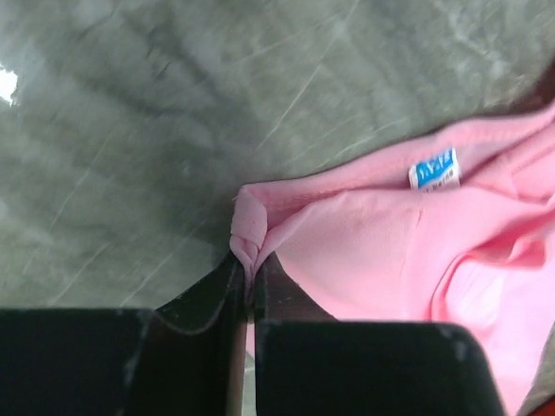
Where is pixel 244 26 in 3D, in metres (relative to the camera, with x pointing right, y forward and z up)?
(-0.009, 0.104, 0.052)

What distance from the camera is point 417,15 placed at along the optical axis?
122 mm

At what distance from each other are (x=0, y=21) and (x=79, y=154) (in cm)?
3.7

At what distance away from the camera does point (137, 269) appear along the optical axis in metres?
0.138

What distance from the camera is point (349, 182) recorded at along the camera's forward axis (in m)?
0.152

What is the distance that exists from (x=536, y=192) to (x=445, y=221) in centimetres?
5.3

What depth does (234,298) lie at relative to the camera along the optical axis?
89 millimetres

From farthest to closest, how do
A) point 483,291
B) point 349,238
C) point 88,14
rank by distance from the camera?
point 483,291
point 349,238
point 88,14

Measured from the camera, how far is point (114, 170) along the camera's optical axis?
114mm

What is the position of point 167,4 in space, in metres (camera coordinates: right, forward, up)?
(-0.029, 0.094, 0.053)

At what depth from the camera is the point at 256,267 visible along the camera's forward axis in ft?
0.368

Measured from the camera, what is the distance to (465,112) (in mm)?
156

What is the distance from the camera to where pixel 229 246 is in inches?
5.87

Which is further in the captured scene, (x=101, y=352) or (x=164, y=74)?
(x=164, y=74)

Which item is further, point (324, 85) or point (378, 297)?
point (378, 297)

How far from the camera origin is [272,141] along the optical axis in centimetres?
12.9

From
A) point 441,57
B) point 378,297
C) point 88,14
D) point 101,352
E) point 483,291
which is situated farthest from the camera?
point 483,291

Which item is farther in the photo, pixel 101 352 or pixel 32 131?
pixel 32 131

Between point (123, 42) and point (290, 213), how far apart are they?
0.278 ft

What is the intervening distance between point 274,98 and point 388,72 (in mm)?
43

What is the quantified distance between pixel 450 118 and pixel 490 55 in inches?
1.06

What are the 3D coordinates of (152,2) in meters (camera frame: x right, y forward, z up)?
(-0.032, 0.092, 0.053)

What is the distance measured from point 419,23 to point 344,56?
0.029 m
